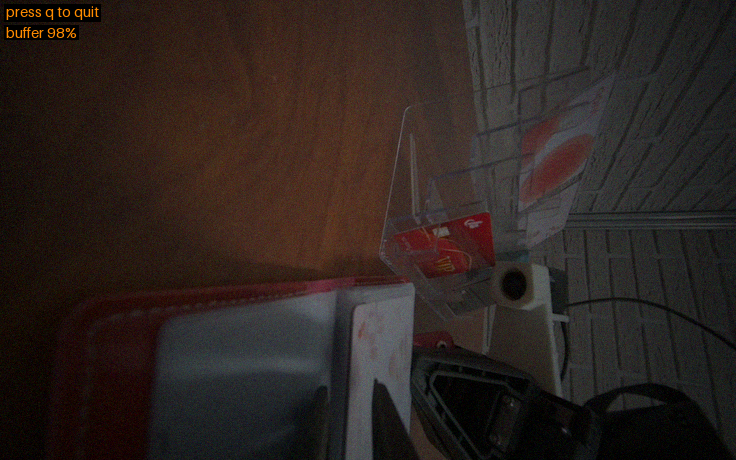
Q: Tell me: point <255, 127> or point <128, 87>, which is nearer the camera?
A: point <128, 87>
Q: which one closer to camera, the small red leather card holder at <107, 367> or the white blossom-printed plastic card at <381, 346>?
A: the small red leather card holder
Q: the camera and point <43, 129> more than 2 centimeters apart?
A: yes
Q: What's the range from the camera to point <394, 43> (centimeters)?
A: 17.5 centimeters
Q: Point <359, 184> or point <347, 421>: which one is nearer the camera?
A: point <347, 421>
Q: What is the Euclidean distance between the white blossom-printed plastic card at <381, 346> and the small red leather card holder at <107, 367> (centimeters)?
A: 9.0 centimeters
